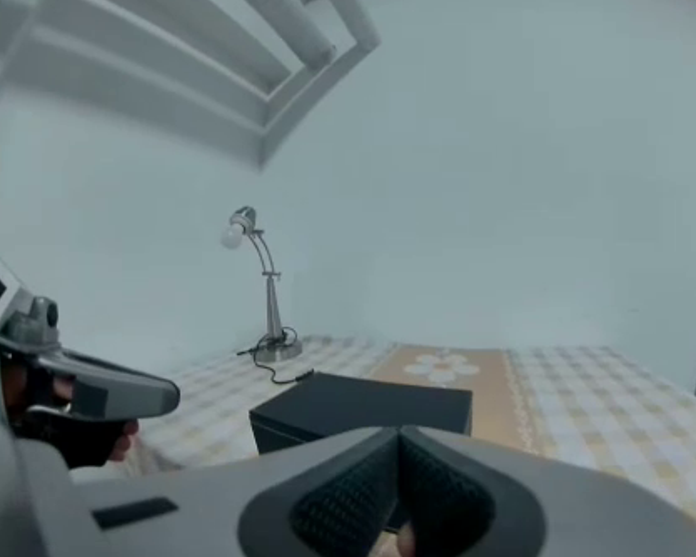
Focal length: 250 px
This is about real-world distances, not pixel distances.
* **distance between the spot at [564, 367] and the spot at [311, 120]:** 115.5 centimetres.
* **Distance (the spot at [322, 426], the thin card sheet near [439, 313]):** Not visible.
* **distance camera to the box:** 22.1 centimetres.
* **viewer distance to the spot at [538, 84]:** 54.7 centimetres.
